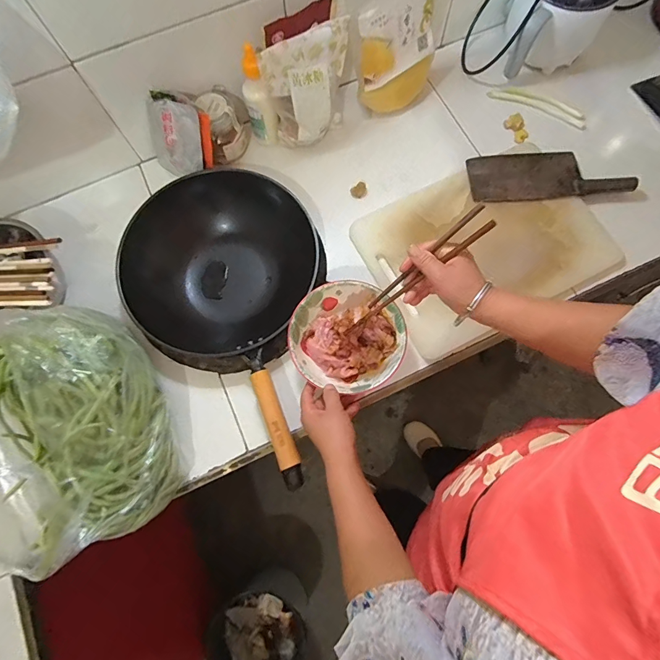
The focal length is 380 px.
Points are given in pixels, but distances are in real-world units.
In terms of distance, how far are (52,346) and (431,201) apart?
60.9 centimetres

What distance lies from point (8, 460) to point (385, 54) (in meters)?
0.852

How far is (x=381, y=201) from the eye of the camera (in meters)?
0.718

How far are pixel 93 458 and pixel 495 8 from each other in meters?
1.062

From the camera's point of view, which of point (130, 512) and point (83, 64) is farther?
point (83, 64)

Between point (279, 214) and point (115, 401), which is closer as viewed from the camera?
point (115, 401)

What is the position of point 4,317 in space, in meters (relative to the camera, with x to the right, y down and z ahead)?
(-0.439, -0.016, 0.517)

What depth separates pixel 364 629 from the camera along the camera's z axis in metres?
0.327

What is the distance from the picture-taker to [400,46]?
0.668 m

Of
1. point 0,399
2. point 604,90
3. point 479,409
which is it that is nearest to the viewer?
point 0,399

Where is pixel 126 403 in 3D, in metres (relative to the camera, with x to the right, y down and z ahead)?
(-0.276, 0.099, 0.521)

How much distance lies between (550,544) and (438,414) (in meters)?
1.140

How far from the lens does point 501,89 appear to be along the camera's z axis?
74.7 cm

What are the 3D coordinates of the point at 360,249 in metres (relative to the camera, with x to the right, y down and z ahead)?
(0.054, -0.142, 0.678)

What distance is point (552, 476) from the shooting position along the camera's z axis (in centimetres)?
28.3

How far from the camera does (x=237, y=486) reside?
4.120 ft

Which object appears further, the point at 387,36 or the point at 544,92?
the point at 544,92

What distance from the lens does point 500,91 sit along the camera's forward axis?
746 mm

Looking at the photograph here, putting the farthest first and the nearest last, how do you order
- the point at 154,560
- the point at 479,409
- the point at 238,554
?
1. the point at 479,409
2. the point at 238,554
3. the point at 154,560

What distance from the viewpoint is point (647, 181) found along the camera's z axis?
0.689 metres

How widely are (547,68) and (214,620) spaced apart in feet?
4.953

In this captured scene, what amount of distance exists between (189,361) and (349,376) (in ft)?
0.882

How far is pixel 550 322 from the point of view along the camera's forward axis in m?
0.417
